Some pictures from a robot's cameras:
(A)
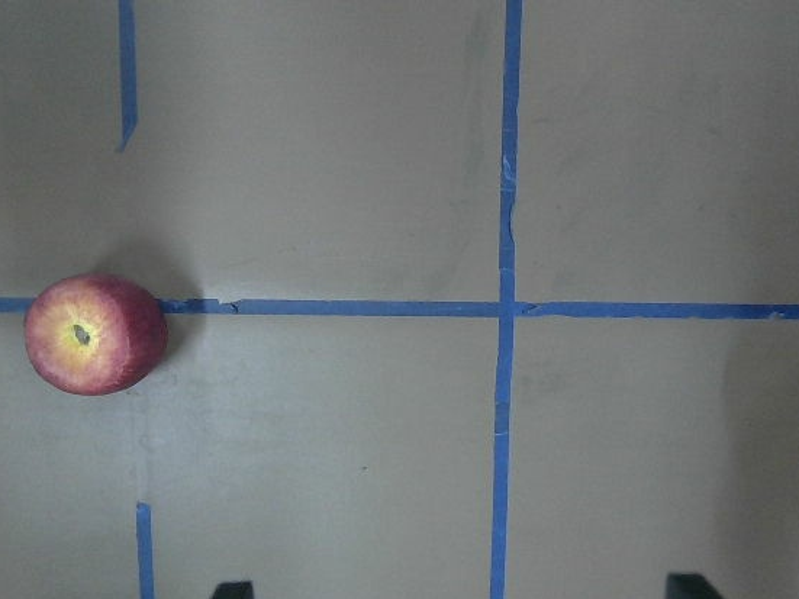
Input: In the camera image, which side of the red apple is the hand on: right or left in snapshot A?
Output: right
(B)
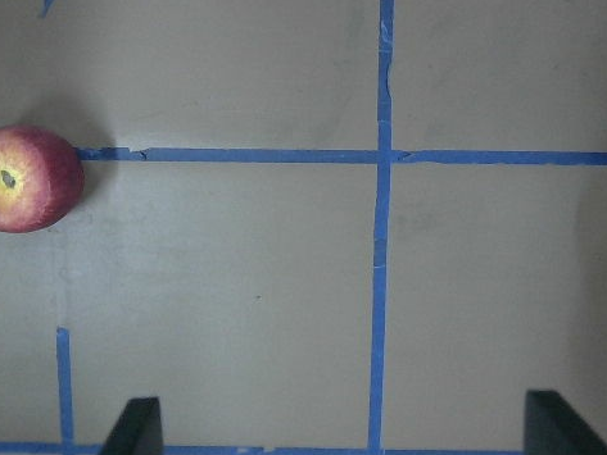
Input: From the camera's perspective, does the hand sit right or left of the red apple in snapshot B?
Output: right
